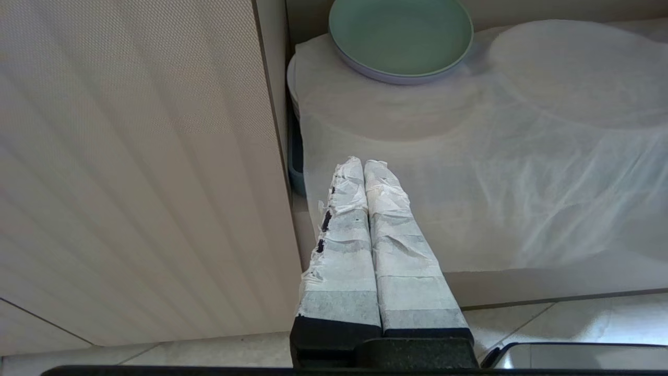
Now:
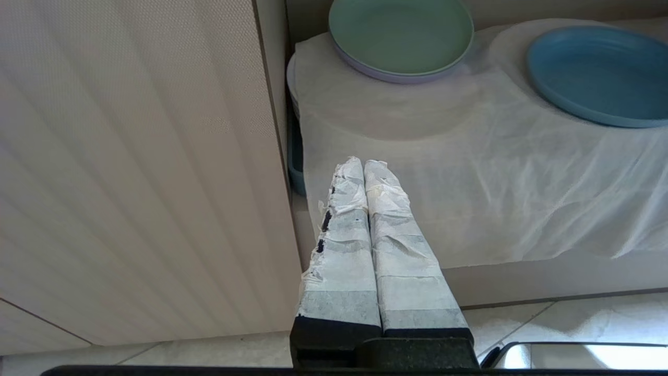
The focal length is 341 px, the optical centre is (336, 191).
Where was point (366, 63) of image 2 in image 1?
[366, 65]
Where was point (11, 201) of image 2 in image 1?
[13, 202]
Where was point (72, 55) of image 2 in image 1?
[73, 57]
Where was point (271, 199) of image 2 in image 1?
[271, 200]
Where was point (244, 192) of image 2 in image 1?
[244, 193]
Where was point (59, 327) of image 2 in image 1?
[60, 328]
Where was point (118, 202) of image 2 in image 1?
[118, 203]
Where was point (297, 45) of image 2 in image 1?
[297, 46]
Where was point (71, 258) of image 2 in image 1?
[72, 259]
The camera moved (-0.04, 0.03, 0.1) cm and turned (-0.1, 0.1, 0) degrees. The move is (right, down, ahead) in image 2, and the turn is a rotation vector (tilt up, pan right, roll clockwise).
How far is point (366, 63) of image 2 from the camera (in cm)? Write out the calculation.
In image 1: (366, 65)
Lens distortion: small
Without the rotation = (366, 65) rotated by (0.1, -0.1, 0) degrees = (365, 64)
Shift in x = 365 - 366 = -1 px, too small to triangulate
Estimated depth ≈ 43.1 cm
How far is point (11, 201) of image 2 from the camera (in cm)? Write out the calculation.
In image 1: (13, 202)
Lens distortion: small
Without the rotation = (13, 202) rotated by (0.1, -0.1, 0) degrees = (12, 201)
Shift in x = 12 - 11 = 1 px, too small to triangulate
Estimated depth ≈ 30.5 cm
